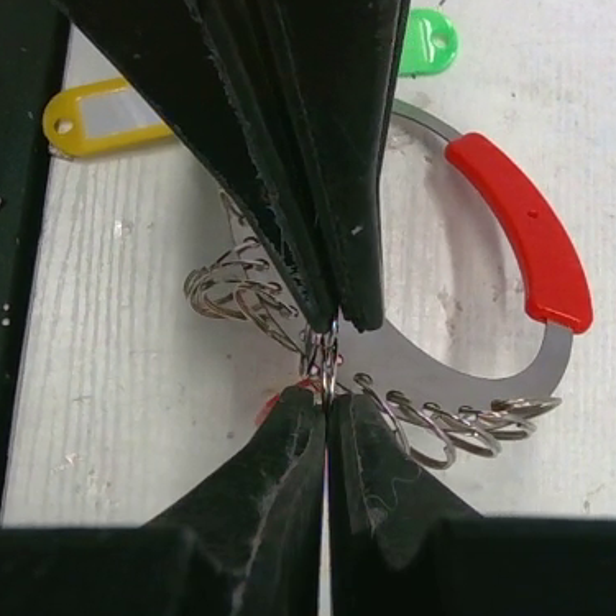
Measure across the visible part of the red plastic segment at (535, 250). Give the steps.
Actual size: about 7.2 cm
Opposite edges: (475, 133), (577, 332)
Size in the image = sqrt((577 - 475)^2 + (332 - 133)^2) = 224 px
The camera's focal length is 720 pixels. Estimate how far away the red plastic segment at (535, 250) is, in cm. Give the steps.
Distance = focal length * actual size / size in the image = 720 * 7.2 / 224 = 23.1 cm
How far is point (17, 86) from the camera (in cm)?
22.2
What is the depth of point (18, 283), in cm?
21.1
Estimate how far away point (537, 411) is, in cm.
21.5
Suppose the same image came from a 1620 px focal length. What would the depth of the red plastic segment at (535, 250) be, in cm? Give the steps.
Distance = focal length * actual size / size in the image = 1620 * 7.2 / 224 = 52.1 cm
